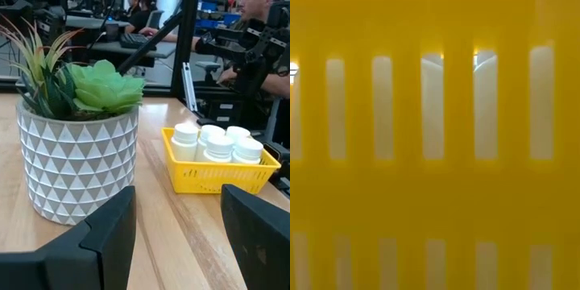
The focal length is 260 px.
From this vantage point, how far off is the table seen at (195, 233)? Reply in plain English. I'd estimate 0.296 m.
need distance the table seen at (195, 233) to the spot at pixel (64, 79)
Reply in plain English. 0.217 m or so.
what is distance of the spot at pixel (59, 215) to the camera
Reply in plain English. Close to 0.284 m.
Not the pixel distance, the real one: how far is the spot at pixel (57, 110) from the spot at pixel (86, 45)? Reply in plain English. approx 1.059 m
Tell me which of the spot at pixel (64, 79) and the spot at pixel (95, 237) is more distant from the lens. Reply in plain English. The spot at pixel (64, 79) is the more distant one.
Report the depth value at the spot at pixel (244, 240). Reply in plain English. Close to 0.083 m.
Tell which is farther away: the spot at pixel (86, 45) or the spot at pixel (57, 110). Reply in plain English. The spot at pixel (86, 45), I'd say.
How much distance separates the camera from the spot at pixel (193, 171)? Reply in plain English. Roughly 0.343 m from the viewpoint.
